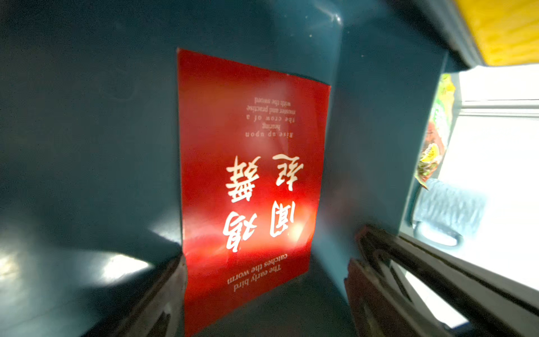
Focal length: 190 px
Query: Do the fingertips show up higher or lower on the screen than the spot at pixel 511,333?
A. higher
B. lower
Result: A. higher
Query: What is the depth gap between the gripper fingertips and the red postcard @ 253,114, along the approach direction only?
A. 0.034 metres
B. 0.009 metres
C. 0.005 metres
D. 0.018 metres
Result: A. 0.034 metres
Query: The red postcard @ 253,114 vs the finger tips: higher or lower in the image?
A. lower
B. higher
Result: B. higher
